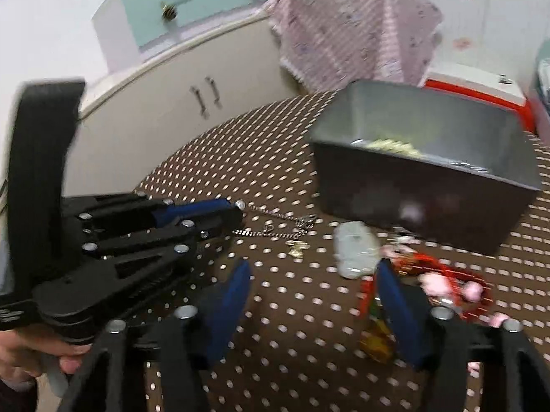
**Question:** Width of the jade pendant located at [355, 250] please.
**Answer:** 31 millimetres

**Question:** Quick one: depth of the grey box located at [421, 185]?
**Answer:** 136 millimetres

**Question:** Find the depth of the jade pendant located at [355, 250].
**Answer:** 162 millimetres

